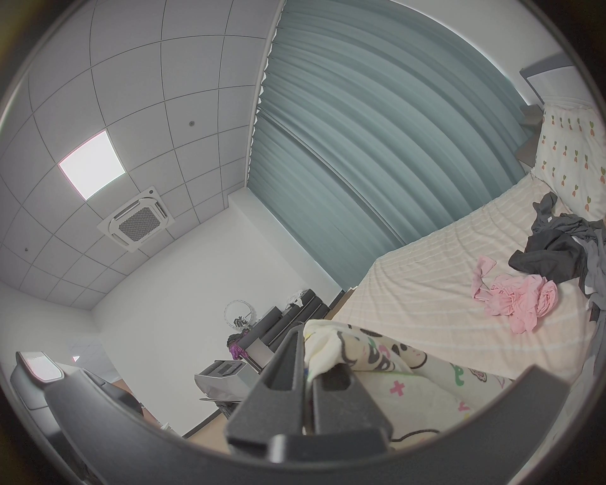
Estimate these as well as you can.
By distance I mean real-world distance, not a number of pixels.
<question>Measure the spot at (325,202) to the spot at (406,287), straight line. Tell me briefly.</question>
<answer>Best guess: 4.8 feet.</answer>
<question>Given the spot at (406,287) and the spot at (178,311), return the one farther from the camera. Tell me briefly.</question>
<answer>I'd go with the spot at (178,311).</answer>
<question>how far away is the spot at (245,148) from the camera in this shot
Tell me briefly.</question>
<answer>I'd say 7.9 feet.</answer>
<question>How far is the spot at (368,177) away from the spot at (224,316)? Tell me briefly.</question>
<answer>About 9.8 feet.</answer>
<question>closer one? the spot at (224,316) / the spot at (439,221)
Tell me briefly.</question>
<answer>That would be the spot at (439,221).</answer>
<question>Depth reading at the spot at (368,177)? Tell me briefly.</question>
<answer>4.8 feet.</answer>
